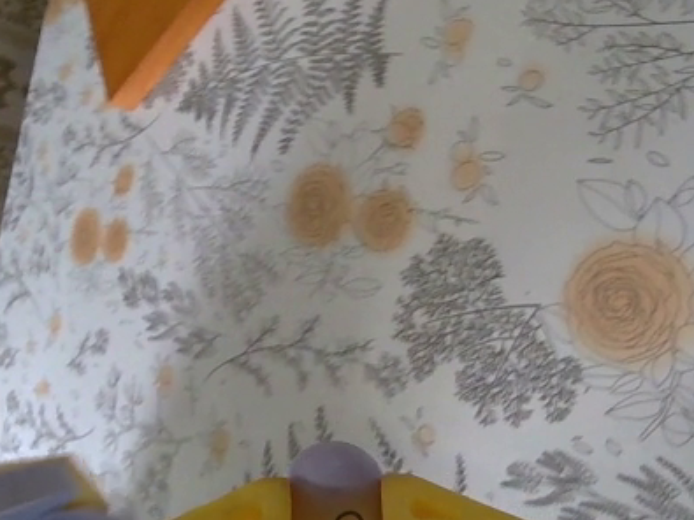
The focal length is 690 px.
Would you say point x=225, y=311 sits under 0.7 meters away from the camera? yes
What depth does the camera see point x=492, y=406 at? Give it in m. Maybe 0.252 meters.
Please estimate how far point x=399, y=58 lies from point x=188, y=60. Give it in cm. About 16.2 centimeters.
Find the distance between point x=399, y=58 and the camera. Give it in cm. Around 30.0 centimeters.
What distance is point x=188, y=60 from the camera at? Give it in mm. That's 407 millimeters.
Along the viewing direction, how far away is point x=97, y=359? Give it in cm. Approximately 43.5 centimeters.
